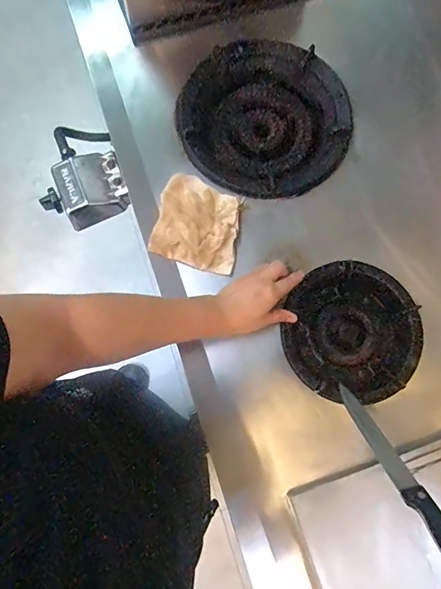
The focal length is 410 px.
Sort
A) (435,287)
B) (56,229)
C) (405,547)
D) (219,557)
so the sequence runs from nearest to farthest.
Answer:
1. (405,547)
2. (435,287)
3. (219,557)
4. (56,229)

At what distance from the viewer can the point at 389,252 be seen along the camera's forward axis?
28.59 inches

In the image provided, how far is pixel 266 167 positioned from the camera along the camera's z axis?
685 mm

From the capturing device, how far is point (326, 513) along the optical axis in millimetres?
599

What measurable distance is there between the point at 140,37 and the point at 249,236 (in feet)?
1.313

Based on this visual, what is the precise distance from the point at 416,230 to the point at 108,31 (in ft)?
2.333

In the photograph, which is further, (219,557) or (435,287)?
(219,557)

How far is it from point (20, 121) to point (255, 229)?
4.459 feet

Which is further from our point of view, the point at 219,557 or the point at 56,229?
the point at 56,229

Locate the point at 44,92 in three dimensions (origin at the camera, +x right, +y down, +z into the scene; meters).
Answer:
(-0.684, -0.784, 1.571)

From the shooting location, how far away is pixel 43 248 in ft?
4.945

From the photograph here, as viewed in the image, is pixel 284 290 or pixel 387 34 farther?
pixel 387 34

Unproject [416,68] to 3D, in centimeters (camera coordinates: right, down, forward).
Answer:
(35.3, -40.6, 73.9)

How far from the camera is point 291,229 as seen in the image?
725mm

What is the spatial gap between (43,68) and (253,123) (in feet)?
4.262

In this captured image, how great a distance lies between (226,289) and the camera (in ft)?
1.796

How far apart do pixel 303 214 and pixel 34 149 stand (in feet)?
4.082

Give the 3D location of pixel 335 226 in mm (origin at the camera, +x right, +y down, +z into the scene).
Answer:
(206, -123, 736)

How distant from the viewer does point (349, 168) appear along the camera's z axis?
72.2 centimetres

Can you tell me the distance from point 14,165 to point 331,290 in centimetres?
142.1

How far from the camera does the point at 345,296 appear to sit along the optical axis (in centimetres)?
63.1

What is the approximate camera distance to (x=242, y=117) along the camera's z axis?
0.706 meters

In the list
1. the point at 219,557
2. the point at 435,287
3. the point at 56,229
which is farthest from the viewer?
the point at 56,229
